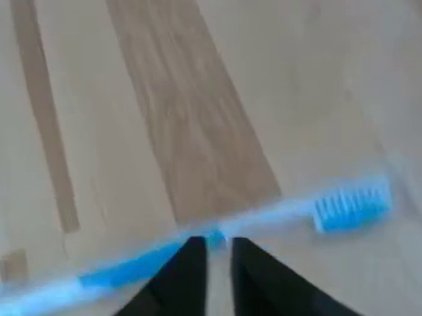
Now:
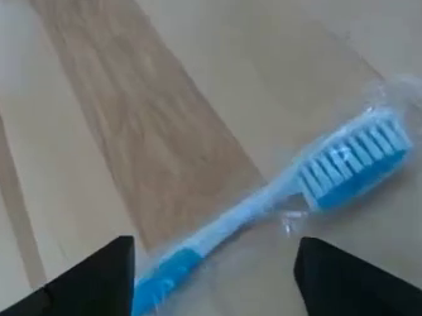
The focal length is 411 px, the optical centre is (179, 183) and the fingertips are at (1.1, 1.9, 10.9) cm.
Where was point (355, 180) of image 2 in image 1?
[352, 219]
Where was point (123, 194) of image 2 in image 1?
[160, 164]
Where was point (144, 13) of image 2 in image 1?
[203, 20]
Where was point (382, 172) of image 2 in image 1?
[369, 219]
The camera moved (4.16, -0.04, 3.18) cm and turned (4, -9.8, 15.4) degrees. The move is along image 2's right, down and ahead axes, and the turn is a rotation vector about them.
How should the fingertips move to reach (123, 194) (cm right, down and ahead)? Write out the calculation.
Same point in image 1: (160, 164)
Lens distortion: small
With the camera's turn undone = (160, 164) rotated by (-4, 9.8, -15.4) degrees = (229, 189)
Parallax in x = 229 - 123 = 106 px
Pixels from centre = 229 - 179 = 50 px
Depth = (focal length * move right - pixels from centre * move ahead) / parallax = (411 * 4.16 - 50 * 3.18) / 106 = (1709.76 - 159) / 106 = 1550.76 / 106 = 14.6 cm
Right of the camera = (x - centre x) * depth / focal length = (123 - 179) * 14.6 / 411 = -2.0 cm
Down from the camera = (y - centre y) * depth / focal length = (194 - 183) * 14.6 / 411 = 0.4 cm
Offset = (right, down, depth) - fingertips = (-2.0, 0.4, 14.6) - (1.1, 1.9, 10.9) = (-3.1, -1.5, 3.7) cm
If I closed now, would that point be between the fingertips? no
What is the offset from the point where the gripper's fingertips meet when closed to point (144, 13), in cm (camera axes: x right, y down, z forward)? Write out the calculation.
Same point in image 1: (203, 20)
Lens distortion: small
With the camera's turn undone = (203, 20) rotated by (-4, 9.8, -15.4) degrees = (232, 40)
Parallax in x = 232 - 144 = 88 px
Pixels from centre = 232 - 179 = 53 px
Depth = (focal length * move right - pixels from centre * move ahead) / parallax = (411 * 4.16 - 53 * 3.18) / 88 = (1709.76 - 168.54) / 88 = 1541.22 / 88 = 17.5 cm
Right of the camera = (x - centre x) * depth / focal length = (144 - 179) * 17.5 / 411 = -1.5 cm
Down from the camera = (y - centre y) * depth / focal length = (13 - 183) * 17.5 / 411 = -7.2 cm
Offset = (right, down, depth) - fingertips = (-1.5, -7.2, 17.5) - (1.1, 1.9, 10.9) = (-2.6, -9.1, 6.6) cm
If I closed now, would that point be between the fingertips? no
